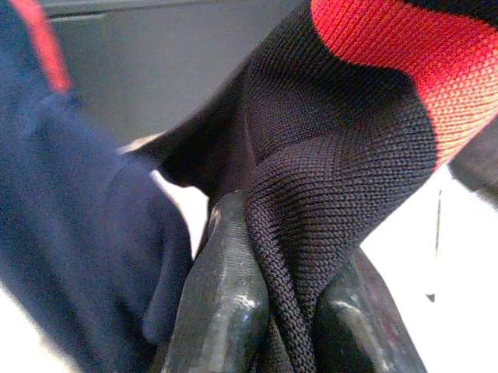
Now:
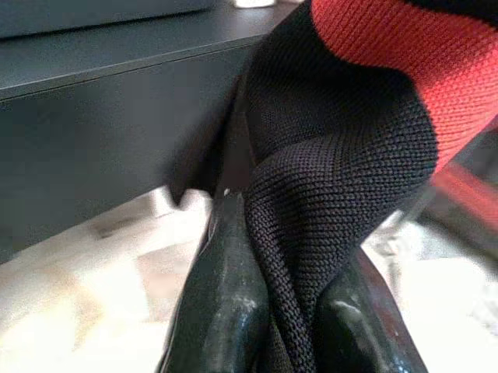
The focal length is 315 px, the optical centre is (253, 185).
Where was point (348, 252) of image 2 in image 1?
on the gripper
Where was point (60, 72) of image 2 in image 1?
out of view
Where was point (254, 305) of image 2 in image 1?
on the gripper
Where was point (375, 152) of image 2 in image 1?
on the gripper
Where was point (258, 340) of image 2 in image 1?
on the gripper
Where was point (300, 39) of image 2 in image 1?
on the gripper
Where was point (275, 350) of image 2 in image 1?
on the gripper
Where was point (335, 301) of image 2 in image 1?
on the gripper
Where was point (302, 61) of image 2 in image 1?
on the gripper
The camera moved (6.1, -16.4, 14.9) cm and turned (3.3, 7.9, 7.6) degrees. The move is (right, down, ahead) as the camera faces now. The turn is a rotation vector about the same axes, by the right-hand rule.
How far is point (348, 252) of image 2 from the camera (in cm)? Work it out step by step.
Same point in image 1: it moves with the camera, so can't triangulate
Depth by eye ≈ 6.1 cm
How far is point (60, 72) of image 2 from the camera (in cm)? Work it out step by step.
Same point in image 1: out of view, so can't triangulate
Depth by eye ≈ 48.5 cm
